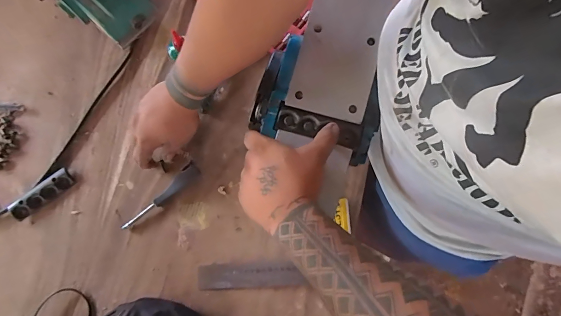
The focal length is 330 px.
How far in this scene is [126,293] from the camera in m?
0.527

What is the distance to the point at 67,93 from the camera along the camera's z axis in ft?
1.950

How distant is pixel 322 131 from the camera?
39.3 centimetres

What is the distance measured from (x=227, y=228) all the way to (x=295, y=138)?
0.724 feet

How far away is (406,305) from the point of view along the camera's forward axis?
268mm

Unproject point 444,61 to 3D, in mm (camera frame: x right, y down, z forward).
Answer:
(124, -73, 251)

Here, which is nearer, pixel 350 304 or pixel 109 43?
pixel 350 304

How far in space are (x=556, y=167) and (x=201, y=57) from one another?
343mm

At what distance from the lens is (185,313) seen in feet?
1.638

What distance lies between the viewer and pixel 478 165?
0.221 metres

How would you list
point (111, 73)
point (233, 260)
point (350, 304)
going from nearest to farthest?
point (350, 304)
point (233, 260)
point (111, 73)

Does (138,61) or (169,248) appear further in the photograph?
(138,61)

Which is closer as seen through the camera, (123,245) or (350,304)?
(350,304)

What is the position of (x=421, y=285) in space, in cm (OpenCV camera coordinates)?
(12.1, 11.0, 28.4)

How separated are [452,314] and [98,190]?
538 mm

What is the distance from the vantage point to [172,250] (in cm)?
53.9

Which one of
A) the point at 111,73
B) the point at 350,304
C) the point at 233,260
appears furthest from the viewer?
the point at 111,73

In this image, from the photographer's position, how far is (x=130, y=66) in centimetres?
60.0

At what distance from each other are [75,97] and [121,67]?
97mm

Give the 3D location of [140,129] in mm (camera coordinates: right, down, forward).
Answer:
(-204, -41, 484)

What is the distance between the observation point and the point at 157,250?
540mm

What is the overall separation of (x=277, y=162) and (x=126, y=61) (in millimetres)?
402

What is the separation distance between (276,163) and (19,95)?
20.60 inches
